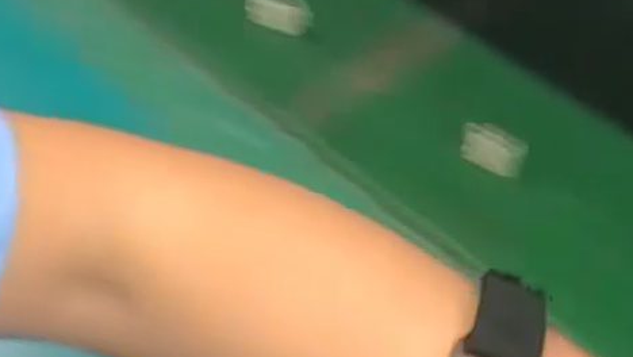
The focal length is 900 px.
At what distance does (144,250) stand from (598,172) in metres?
0.30

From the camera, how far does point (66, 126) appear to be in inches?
11.29

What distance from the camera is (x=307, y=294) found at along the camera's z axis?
0.27 m

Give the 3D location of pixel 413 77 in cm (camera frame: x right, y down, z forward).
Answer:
(5.9, -6.1, 55.3)

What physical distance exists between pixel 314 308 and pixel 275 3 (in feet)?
1.16

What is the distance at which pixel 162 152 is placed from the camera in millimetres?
291

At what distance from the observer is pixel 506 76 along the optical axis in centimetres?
53.9

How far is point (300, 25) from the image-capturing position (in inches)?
23.16

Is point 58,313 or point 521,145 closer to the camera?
point 58,313

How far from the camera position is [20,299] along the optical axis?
0.893ft

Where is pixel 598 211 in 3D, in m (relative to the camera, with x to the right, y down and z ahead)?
(0.154, 0.018, 0.486)

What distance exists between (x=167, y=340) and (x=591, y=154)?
29.6 centimetres

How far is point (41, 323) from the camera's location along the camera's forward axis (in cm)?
28.4

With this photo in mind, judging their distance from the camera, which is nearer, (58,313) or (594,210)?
(58,313)

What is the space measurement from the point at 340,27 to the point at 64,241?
1.172ft

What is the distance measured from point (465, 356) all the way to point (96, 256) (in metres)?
0.11

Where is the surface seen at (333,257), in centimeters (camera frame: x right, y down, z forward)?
(0.5, 2.4, 27.3)

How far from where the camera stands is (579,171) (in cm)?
49.2

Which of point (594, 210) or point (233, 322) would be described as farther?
point (594, 210)

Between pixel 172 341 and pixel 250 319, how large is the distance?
0.105 ft

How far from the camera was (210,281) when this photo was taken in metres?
0.27
